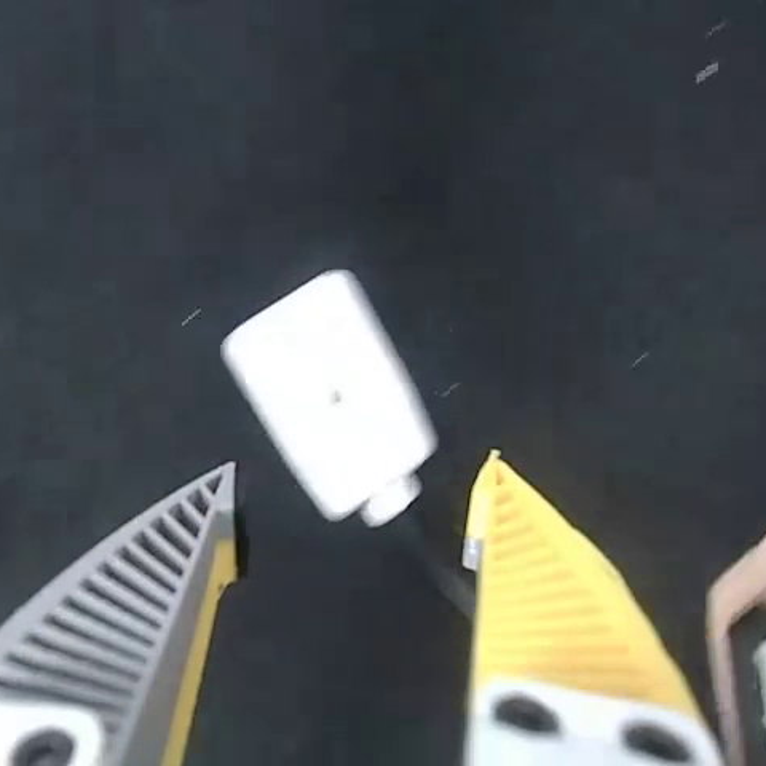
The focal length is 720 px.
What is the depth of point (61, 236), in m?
0.188
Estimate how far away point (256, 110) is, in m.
0.193
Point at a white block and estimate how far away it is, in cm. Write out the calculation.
Location: (329, 390)
Edge pixels: (274, 446), (405, 366)
Apparent size = sqrt((405 - 274)^2 + (446 - 366)^2) = 153 px
Real size ≈ 3.9 cm
Distance = focal length * real size / apparent size = 720 * 3.9 / 153 = 18.4 cm
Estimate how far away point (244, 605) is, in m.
0.182
